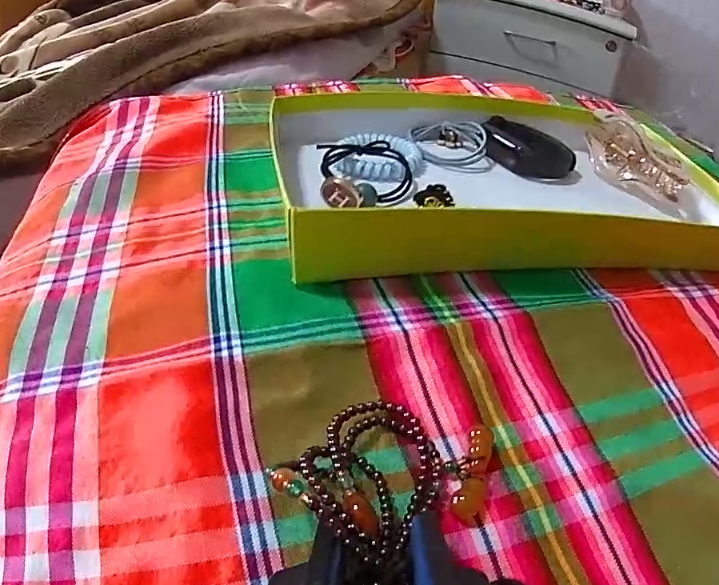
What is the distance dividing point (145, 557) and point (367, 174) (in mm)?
213

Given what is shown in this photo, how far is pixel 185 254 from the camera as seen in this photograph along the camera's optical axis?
21.1 cm

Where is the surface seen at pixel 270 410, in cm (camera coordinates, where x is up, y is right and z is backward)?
(-3.6, -2.8, -14.9)

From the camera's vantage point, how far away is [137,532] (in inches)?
4.49

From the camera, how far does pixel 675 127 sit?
41.19 inches

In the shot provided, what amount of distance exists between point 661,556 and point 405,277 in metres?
0.144

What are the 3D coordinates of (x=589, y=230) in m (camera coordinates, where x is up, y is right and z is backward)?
(0.031, 0.101, -0.202)

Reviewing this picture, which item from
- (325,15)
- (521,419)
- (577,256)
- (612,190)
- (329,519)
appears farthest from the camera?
(325,15)

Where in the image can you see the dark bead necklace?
[376, 483]

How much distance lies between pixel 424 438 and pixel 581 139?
0.955ft

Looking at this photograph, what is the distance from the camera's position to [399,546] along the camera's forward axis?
11.2 cm

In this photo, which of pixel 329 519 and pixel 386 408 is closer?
pixel 329 519

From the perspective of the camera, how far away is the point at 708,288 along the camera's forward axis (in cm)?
22.4

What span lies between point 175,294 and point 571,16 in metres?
0.935

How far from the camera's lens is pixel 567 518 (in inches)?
4.96

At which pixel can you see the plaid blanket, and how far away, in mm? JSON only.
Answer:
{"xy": [104, 411], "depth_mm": 144}

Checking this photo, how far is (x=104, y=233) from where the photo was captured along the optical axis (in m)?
0.223

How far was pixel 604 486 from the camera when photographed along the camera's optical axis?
13.4 cm

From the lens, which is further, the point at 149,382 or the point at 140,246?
the point at 140,246
